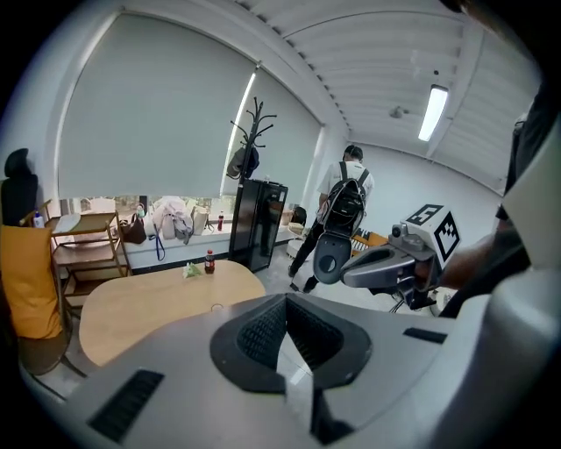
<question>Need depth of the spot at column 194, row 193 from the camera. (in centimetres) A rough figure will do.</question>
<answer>125 cm</answer>
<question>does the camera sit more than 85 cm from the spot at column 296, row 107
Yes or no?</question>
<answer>Yes</answer>
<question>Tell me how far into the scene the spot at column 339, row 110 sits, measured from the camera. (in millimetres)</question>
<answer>2014 mm</answer>
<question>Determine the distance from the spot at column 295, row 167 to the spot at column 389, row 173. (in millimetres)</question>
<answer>2221 mm</answer>
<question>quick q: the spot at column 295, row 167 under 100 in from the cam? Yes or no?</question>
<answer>Yes</answer>
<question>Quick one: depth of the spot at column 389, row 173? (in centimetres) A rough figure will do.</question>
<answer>241 cm</answer>
